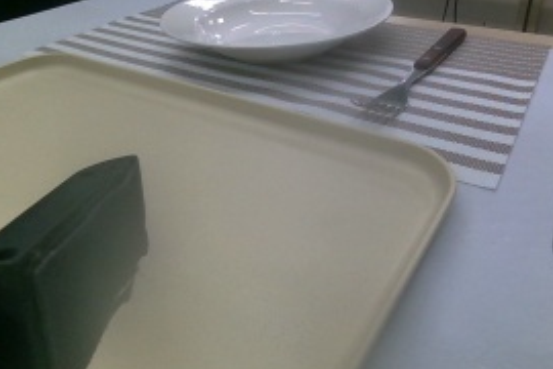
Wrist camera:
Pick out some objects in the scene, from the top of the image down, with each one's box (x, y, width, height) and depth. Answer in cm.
- striped placemat: [37, 6, 512, 183]; 29.7 cm
- fork with brown handle: [352, 29, 115, 94]; 31.0 cm

